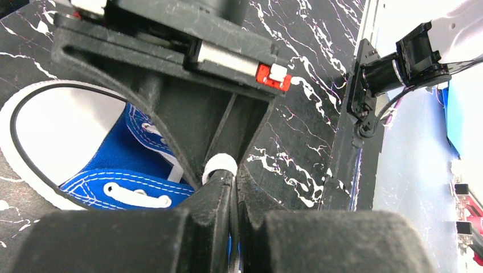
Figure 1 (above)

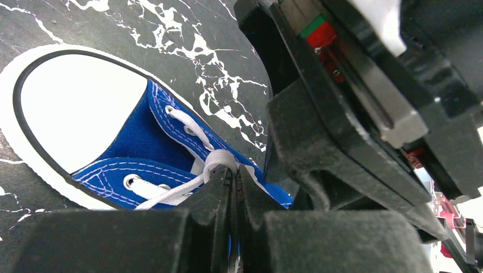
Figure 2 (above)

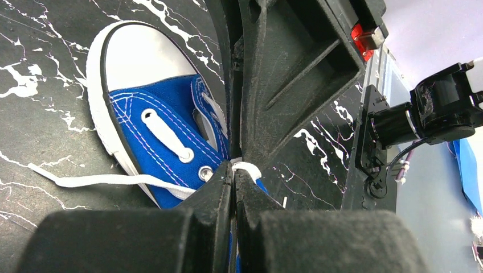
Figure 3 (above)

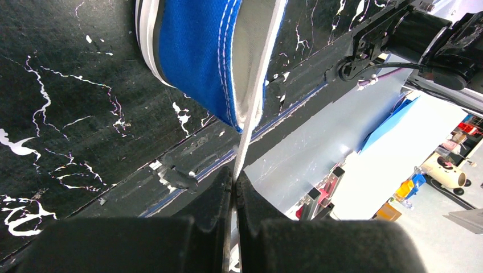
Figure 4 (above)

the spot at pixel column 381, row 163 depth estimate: 1196 millimetres
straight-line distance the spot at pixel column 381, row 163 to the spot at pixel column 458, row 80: 1017 millimetres
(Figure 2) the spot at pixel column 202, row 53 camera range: 224 millimetres
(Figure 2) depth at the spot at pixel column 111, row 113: 129 millimetres
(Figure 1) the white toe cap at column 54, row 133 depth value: 144 millimetres
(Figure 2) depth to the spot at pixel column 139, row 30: 188 millimetres
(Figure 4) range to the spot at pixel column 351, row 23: 292 millimetres
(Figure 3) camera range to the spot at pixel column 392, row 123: 384 millimetres
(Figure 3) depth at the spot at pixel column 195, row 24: 256 millimetres
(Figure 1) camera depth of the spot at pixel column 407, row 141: 542 millimetres
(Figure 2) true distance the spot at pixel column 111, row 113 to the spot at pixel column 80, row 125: 16 millimetres
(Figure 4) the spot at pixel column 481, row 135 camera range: 2463 millimetres
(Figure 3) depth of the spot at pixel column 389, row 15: 533 millimetres
